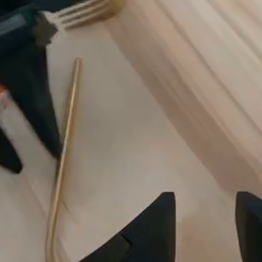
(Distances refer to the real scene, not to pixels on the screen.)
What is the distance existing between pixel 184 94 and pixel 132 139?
53 mm

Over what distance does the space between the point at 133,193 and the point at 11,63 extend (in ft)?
0.370

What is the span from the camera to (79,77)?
0.898 ft

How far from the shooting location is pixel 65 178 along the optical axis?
245mm

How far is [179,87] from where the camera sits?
257mm

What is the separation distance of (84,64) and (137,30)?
0.173ft

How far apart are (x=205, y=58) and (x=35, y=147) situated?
0.489ft

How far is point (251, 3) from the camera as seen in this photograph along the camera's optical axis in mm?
275

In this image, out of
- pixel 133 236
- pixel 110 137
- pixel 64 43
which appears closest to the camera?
pixel 133 236

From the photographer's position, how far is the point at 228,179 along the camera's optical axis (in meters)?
0.226

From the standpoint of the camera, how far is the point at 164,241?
0.071 metres

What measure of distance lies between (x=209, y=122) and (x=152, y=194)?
0.068 m

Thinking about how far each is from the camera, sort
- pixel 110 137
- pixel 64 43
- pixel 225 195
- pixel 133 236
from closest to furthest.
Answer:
1. pixel 133 236
2. pixel 225 195
3. pixel 110 137
4. pixel 64 43

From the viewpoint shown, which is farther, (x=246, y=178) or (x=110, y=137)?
(x=110, y=137)

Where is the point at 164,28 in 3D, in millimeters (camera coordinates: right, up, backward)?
(29, 85, -279)

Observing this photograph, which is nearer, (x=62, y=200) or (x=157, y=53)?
(x=62, y=200)

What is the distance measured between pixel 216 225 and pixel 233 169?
42 millimetres

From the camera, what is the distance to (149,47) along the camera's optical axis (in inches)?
10.80

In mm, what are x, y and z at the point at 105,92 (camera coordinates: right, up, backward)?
(-18, 29, -265)

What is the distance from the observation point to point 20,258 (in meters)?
0.230

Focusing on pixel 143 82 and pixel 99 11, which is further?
pixel 99 11

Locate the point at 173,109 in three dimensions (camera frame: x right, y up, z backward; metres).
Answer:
(0.033, 0.017, -0.251)

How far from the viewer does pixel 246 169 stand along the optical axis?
0.226 m
